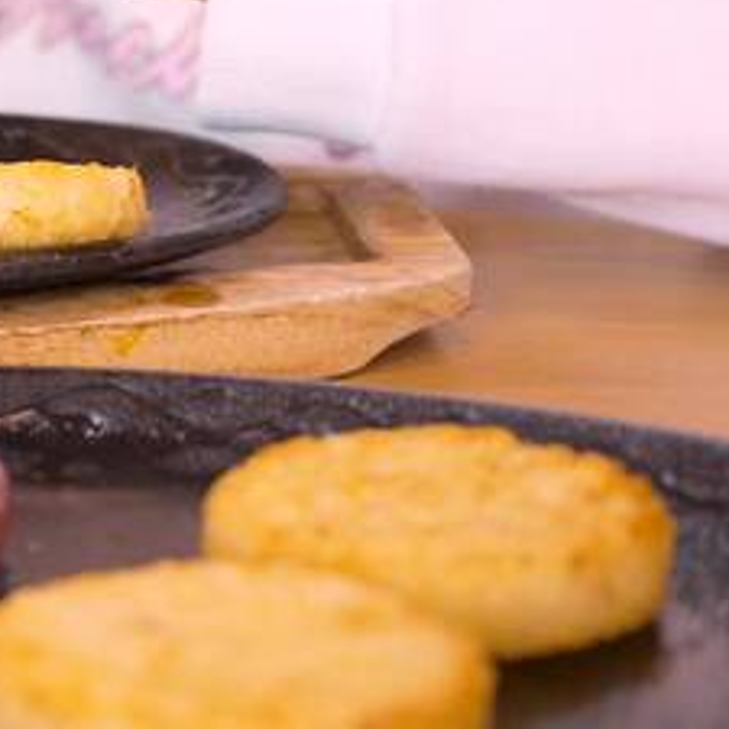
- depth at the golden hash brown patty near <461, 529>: 554 millimeters
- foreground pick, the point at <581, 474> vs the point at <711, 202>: The point at <581, 474>
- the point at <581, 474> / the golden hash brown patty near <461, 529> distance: 27 millimeters
